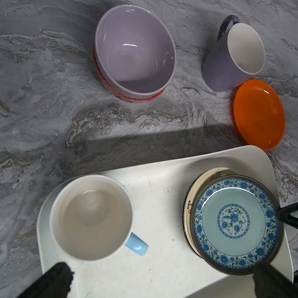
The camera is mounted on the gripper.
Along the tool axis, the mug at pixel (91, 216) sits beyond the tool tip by 0.165 m.
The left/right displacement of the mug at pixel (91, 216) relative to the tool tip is 0.103 m left.
